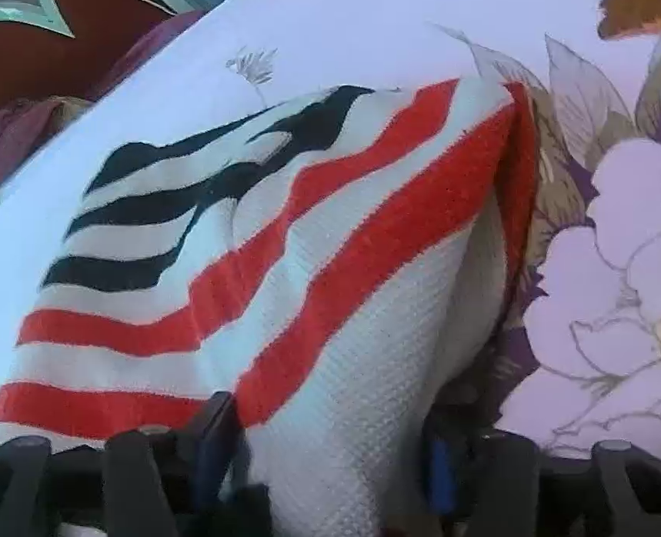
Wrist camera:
In this picture, how far from the camera is the spot at pixel (23,268)? Give it in mm. No need to be exact.
Answer:
464
I want to know how far the spot at pixel (624,295) is from the camera. Give it in mm. No need to be exact.
Answer:
129
Ranking the spot at pixel (511,352) and the spot at pixel (352,95) by distance from the camera, which comes out farther?
Answer:
spot at pixel (352,95)
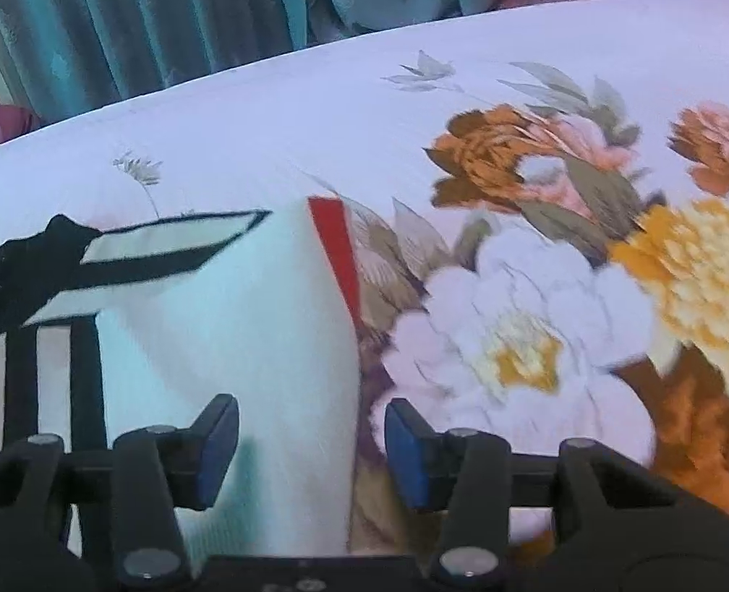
In this picture, how far from the camera is the spot at pixel (26,509)? Give it in mm. No need to be exact.
Answer:
61
I want to know how far the spot at pixel (311,432) is from the camera. Give it in mm. No need to be exact.
Answer:
190
Ranking the spot at pixel (529,102) and the spot at pixel (174,226) by distance from the camera, which comes out farther?
Answer:
spot at pixel (529,102)
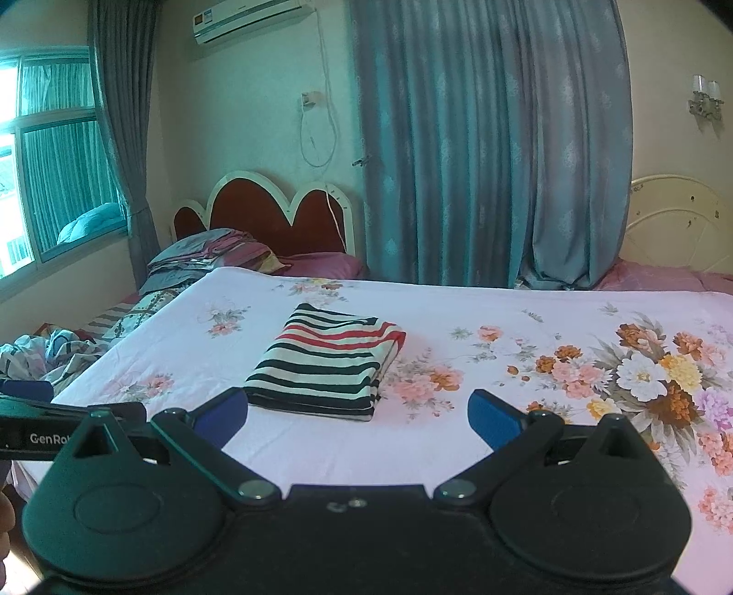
In this picture, how far from the camera is the spot at pixel (134,390)? Give it in mm. No need to be exact.
Answer:
534
I want to know how far the spot at pixel (197,386) is from the camera. Give it in mm. No need to be exact.
Answer:
567
Ranking the spot at pixel (599,154) and the spot at pixel (465,493) by distance from the camera, which comes out farther?
Answer:
spot at pixel (599,154)
